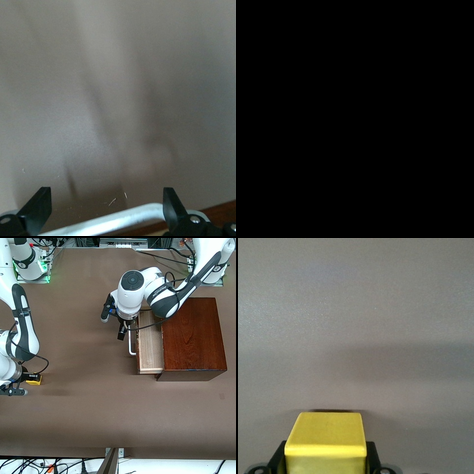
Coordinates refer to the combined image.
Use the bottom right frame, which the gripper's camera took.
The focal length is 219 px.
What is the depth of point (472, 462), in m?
0.188
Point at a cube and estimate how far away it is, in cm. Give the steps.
Position in the image: (326, 458)
Endpoints: (285, 460), (365, 460)
Size in the image = 365 - 285 = 80 px
Actual size ≈ 4.8 cm
Depth = focal length * actual size / size in the image = 219 * 4.8 / 80 = 13.1 cm
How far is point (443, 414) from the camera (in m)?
0.182
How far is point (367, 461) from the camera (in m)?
0.132
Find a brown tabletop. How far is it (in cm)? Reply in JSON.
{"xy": [342, 322], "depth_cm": 17.4}
